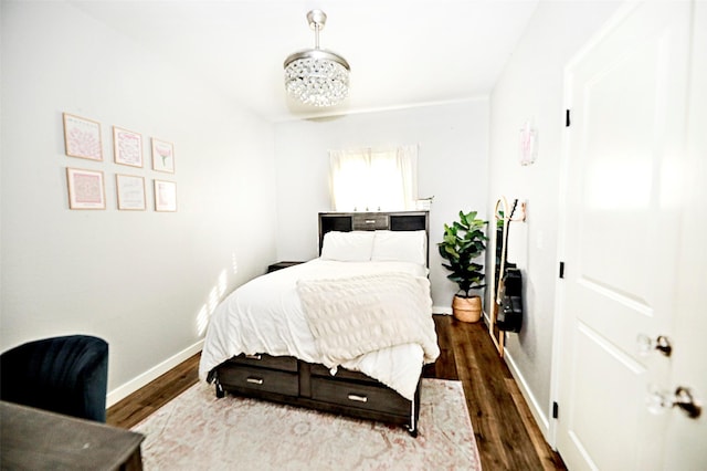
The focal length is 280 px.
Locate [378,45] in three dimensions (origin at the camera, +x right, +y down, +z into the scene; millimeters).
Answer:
(213, -1625, 2369)

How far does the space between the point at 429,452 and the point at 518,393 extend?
0.98 m

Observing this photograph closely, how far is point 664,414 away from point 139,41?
3681 mm

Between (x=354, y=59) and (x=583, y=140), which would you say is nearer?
(x=583, y=140)

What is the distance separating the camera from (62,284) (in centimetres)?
178

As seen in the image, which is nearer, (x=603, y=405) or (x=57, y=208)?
(x=603, y=405)

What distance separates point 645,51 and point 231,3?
7.34ft

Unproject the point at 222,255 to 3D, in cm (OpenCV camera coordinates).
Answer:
(-151, 24, 320)

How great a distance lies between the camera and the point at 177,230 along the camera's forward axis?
2602 millimetres

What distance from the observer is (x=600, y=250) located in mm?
1175

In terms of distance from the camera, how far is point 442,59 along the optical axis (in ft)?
8.58

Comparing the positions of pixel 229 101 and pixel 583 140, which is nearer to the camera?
pixel 583 140

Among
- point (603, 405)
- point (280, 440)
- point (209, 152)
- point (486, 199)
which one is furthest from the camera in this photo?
point (486, 199)

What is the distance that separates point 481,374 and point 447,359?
31 cm

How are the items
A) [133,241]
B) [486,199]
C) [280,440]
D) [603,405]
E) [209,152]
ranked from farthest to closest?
[486,199] > [209,152] > [133,241] > [280,440] > [603,405]

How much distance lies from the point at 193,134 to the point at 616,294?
11.1ft

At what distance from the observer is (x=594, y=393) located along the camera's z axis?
1.20 metres

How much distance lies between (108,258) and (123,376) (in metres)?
0.91

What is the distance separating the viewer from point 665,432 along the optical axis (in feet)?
2.70

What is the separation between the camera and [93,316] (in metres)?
1.93

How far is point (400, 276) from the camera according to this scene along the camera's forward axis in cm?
199

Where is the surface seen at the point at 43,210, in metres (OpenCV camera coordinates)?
(-1.90, -0.15, 1.69)

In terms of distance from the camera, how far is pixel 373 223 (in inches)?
146
